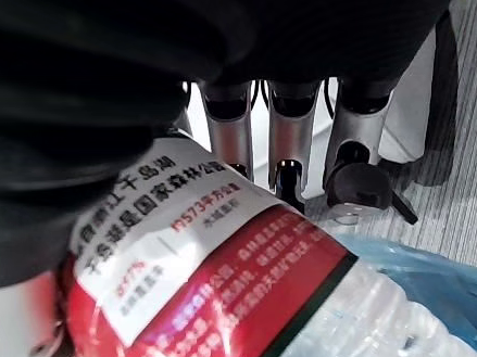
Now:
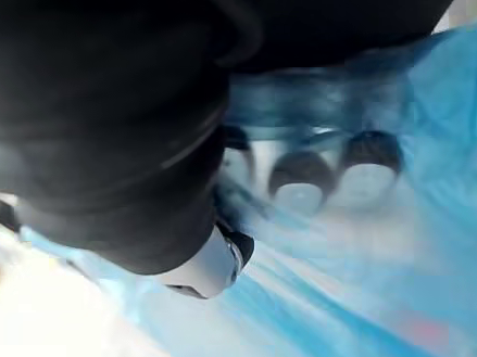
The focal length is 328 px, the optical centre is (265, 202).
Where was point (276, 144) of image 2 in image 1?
moved
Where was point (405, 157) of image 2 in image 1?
moved
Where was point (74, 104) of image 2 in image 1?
on the gripper
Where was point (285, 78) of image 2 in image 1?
moved
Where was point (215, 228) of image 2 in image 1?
on the gripper
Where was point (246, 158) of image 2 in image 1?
moved
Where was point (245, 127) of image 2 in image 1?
moved
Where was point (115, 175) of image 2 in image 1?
on the gripper
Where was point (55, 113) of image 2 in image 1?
on the gripper
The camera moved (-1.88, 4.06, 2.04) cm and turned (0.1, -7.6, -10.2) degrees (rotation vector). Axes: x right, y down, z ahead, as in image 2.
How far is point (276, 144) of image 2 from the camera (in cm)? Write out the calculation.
In image 1: it moved, so can't triangulate
Estimated depth ≈ 10.5 cm
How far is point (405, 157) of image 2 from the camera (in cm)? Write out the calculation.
In image 1: it moved, so can't triangulate
Estimated depth ≈ 13.5 cm
